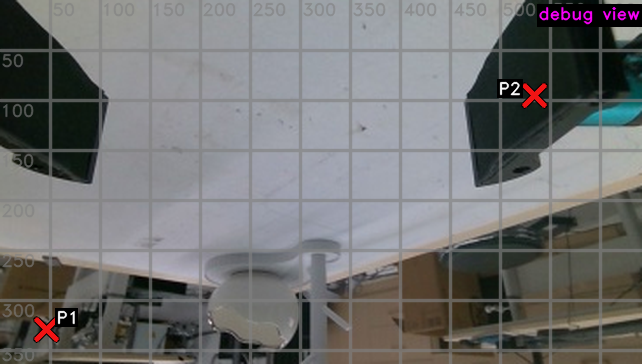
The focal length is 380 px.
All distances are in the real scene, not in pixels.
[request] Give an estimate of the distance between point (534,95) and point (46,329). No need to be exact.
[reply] 3479 millimeters
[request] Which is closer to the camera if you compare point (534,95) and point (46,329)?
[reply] point (534,95)
